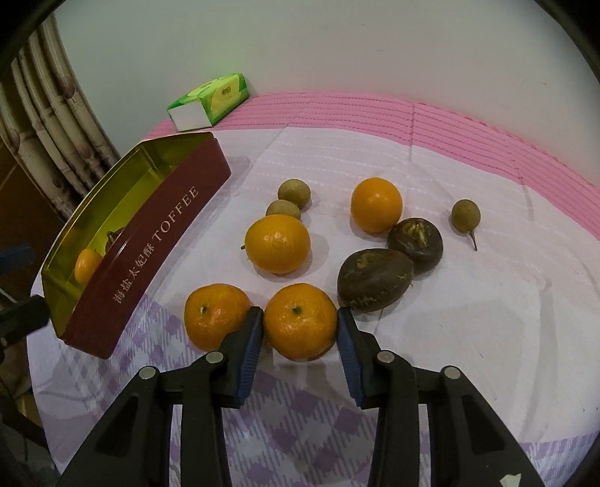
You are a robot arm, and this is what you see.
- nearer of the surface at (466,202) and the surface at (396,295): the surface at (396,295)
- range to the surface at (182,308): 14.7 cm
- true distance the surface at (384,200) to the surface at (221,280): 12.1 cm
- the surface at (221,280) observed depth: 15.5 cm
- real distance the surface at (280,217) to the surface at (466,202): 13.3 cm
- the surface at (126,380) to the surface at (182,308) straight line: 8.1 cm
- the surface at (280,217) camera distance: 13.5 cm
